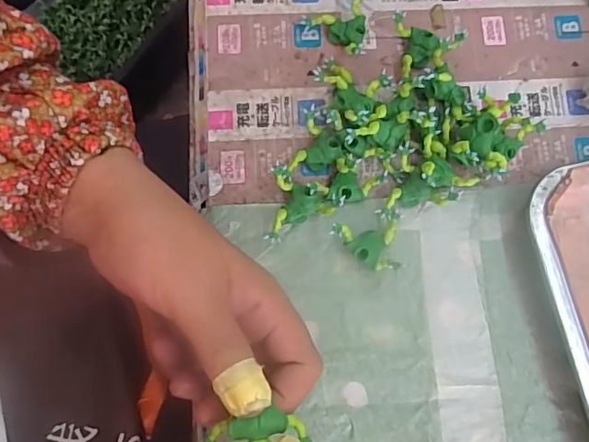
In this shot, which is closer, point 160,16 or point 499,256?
point 499,256

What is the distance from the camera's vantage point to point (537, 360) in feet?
1.008

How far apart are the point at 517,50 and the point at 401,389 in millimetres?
250

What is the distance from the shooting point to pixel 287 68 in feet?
1.194

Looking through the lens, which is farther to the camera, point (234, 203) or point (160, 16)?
point (160, 16)

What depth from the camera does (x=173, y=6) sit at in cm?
109.6

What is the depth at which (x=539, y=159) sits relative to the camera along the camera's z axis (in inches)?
13.50

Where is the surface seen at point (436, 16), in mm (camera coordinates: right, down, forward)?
(103, -149, 371)

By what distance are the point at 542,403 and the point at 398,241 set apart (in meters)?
0.133

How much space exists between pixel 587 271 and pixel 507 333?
0.069m

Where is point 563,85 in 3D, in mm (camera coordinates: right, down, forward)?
(190, -96, 354)

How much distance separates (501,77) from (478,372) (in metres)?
0.205

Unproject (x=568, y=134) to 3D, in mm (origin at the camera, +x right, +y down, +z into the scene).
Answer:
(190, -60, 346)

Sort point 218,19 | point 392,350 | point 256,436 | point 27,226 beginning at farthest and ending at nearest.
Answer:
point 218,19, point 392,350, point 27,226, point 256,436

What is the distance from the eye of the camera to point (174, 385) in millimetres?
259

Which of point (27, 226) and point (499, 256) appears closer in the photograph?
point (27, 226)

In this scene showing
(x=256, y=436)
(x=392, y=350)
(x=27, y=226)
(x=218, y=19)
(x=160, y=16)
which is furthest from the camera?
(x=160, y=16)

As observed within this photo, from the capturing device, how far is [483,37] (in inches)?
14.43

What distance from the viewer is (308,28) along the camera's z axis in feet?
1.203

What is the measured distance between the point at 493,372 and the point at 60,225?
26.3 centimetres

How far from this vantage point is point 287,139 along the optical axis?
351 mm

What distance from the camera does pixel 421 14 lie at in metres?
0.371

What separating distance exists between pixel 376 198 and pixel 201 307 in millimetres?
152
